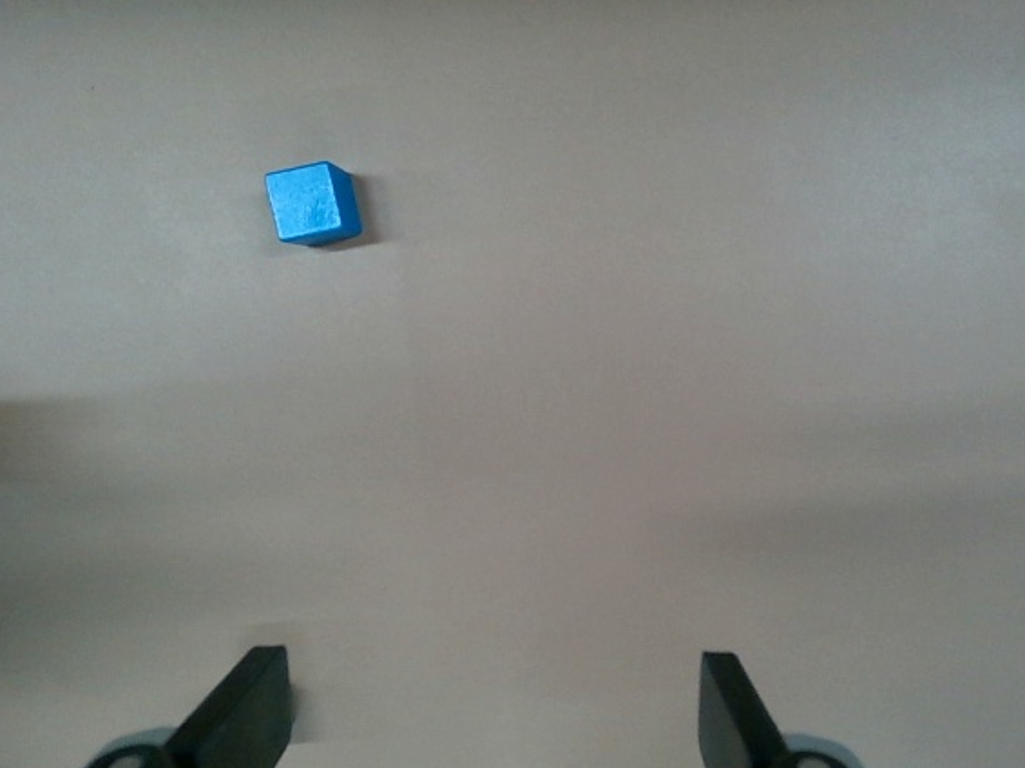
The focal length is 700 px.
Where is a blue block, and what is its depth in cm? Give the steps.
Position in the image: (312, 198)
Endpoints: (271, 213), (353, 196)
Span in the image = sqrt((353 - 271)**2 + (213 - 196)**2) = 84 px
True span ~ 6.0 cm
Distance = focal length * true span / span in the image = 700 * 6.0 / 84 = 50.0 cm
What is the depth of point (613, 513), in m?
0.587
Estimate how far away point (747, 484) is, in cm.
57.9
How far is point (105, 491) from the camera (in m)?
0.596
